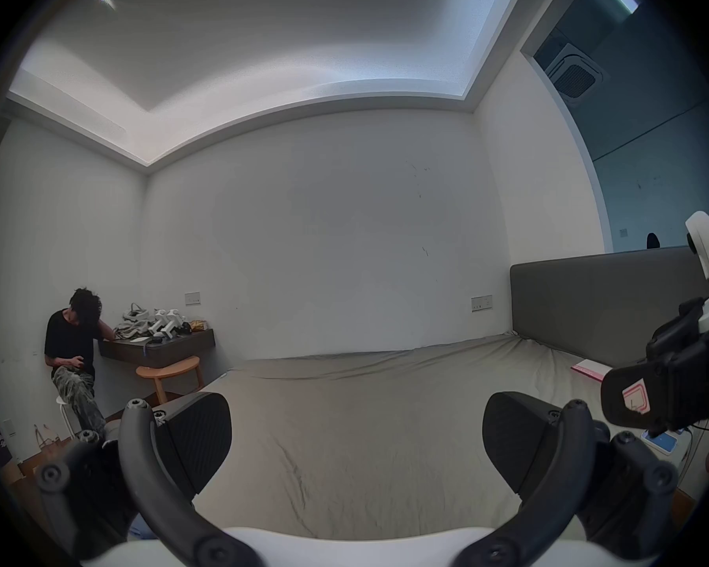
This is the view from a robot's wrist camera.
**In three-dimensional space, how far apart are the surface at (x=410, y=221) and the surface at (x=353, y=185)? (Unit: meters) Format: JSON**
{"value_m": 0.47}

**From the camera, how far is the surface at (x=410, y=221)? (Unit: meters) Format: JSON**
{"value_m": 1.46}

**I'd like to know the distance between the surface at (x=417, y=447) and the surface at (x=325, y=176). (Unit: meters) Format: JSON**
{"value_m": 1.63}

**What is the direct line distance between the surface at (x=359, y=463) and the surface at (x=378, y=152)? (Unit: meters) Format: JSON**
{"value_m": 1.78}

